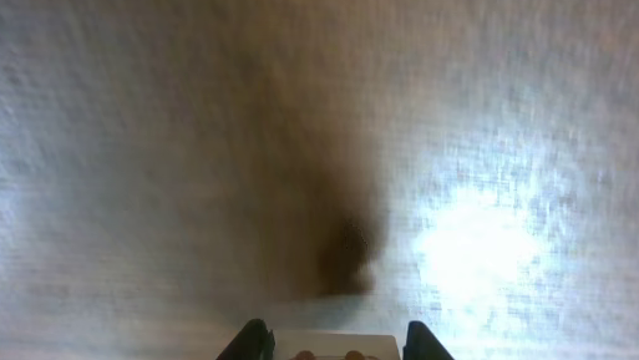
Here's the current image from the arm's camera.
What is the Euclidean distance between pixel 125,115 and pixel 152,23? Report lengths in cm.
About 1.9 centimetres

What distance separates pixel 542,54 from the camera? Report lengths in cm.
About 7.5 centimetres

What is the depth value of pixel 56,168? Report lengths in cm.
About 8.5 centimetres

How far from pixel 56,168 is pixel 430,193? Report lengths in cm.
About 8.0 centimetres

